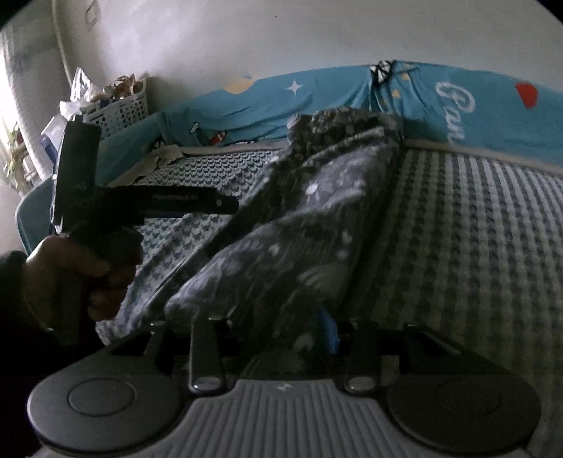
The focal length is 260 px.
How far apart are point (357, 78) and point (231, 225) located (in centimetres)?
42.9

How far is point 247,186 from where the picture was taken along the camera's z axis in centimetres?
46.8

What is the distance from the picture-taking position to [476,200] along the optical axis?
288mm

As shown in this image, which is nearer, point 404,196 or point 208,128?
point 404,196

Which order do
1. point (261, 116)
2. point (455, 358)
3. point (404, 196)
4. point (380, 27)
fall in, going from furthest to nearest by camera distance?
point (261, 116), point (380, 27), point (404, 196), point (455, 358)

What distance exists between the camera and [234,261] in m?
0.23

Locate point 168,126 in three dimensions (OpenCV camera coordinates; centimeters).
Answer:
(-39.0, -39.4, 75.7)

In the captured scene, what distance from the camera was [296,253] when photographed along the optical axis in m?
0.22

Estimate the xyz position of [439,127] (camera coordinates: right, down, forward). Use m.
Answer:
(0.305, -0.229, 0.413)

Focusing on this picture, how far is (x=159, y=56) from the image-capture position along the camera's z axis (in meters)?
0.70

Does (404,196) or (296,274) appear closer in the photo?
(296,274)

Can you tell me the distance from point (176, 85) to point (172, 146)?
0.855 feet

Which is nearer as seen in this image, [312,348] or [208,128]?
[312,348]

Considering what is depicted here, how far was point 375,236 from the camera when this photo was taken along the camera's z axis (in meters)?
0.29

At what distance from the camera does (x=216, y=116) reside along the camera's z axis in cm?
67.0

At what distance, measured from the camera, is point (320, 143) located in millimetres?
394

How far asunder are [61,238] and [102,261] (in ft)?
0.14

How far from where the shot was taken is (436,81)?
1.242 ft

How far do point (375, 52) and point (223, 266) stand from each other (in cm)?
58.4

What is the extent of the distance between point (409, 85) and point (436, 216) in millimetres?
312

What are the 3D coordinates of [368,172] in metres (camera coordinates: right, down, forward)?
(0.099, -0.084, 0.291)

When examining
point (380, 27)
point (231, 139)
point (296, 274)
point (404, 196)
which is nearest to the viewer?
point (296, 274)

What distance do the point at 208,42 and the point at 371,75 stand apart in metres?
0.53
